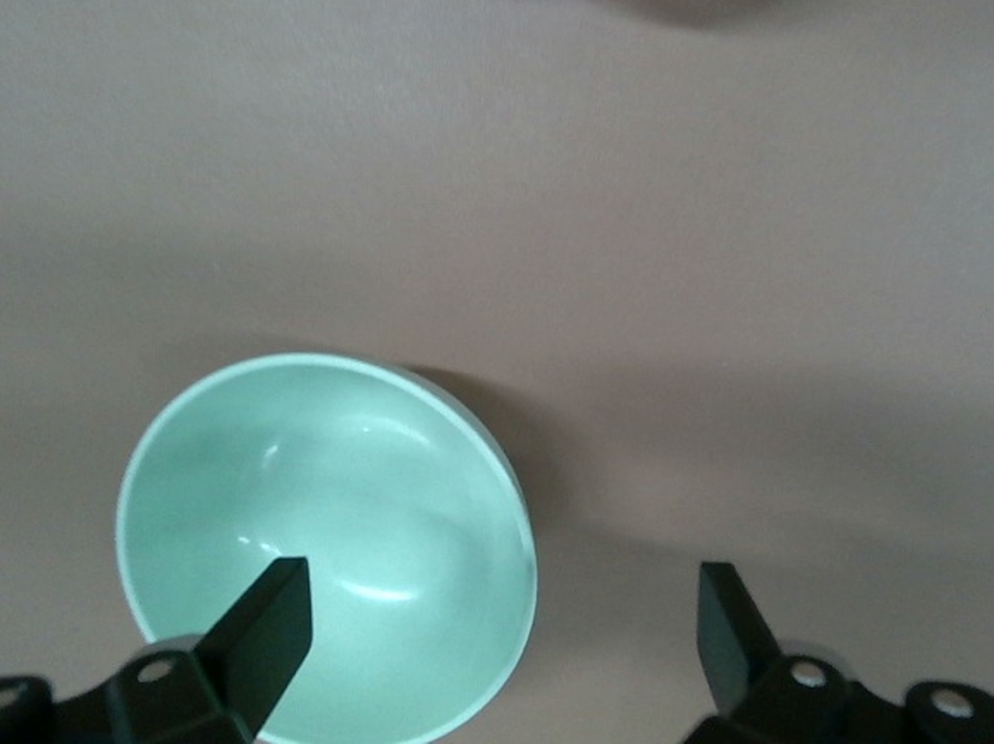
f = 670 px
Question: whats the distance gripper tips -> the green bowl at (337, 461)
No need to be exact.
Answer: It measures 4 inches.

